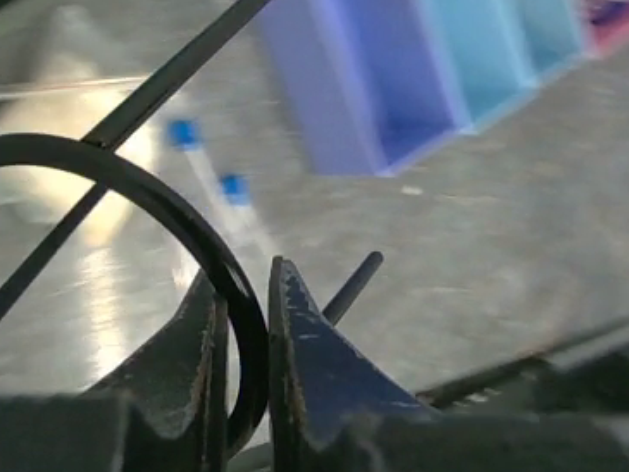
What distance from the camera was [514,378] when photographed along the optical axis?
581mm

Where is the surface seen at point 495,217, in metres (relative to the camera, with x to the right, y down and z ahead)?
(0.147, -0.016, 0.567)

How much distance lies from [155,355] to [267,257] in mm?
351

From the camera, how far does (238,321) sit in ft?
0.337

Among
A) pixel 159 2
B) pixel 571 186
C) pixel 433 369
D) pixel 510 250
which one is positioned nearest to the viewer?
pixel 159 2

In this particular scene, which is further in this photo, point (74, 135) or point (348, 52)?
point (348, 52)

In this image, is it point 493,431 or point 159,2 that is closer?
point 493,431

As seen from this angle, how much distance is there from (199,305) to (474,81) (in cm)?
42.6

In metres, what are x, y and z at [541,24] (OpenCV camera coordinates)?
(0.172, -0.161, 0.515)

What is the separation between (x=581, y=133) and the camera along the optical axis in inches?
24.85

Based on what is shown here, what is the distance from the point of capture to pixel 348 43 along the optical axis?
1.524 ft

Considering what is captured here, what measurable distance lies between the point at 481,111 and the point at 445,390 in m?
0.219

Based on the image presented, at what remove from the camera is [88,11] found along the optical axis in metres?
0.360

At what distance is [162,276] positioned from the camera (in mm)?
397

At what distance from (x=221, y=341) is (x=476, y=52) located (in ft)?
1.416

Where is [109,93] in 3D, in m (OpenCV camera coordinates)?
(-0.112, -0.077, 0.356)

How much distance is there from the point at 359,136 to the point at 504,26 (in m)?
0.148

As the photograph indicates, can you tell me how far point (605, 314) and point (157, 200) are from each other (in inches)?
24.94

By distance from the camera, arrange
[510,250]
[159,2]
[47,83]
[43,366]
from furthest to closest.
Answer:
[510,250], [159,2], [43,366], [47,83]

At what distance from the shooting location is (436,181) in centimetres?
52.6

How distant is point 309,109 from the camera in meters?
0.419

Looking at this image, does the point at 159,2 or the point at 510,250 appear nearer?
the point at 159,2

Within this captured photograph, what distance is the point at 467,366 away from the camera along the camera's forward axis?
0.557 m
